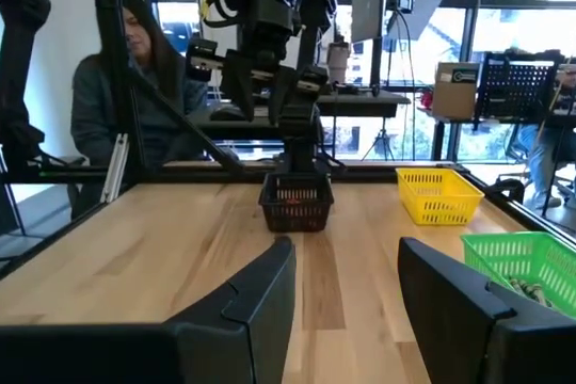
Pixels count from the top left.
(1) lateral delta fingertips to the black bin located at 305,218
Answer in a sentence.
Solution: The side-to-side move that centers the gripper on the black bin located at 305,218 is 0.034m to the left.
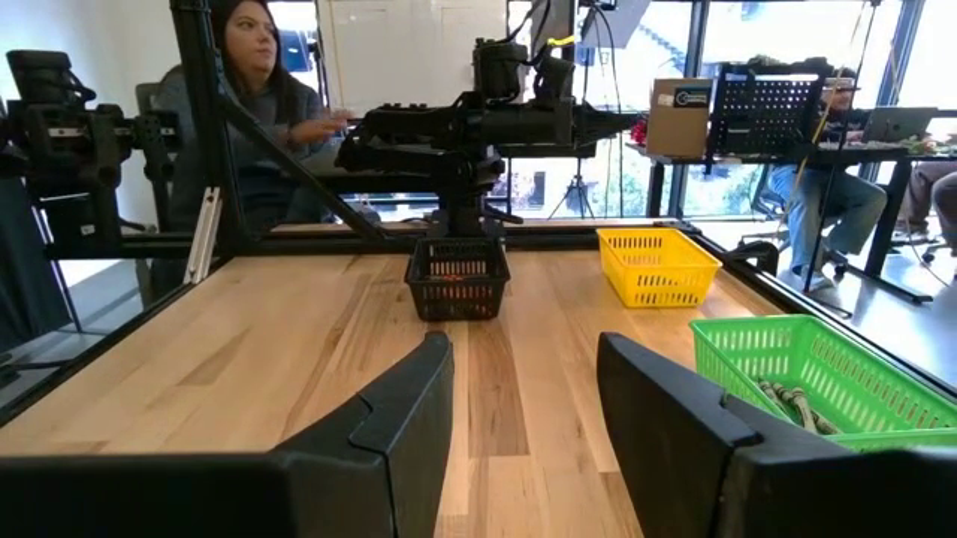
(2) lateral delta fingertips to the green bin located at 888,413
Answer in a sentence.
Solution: The side-to-side move that centers the gripper on the green bin located at 888,413 is 0.267m to the right.
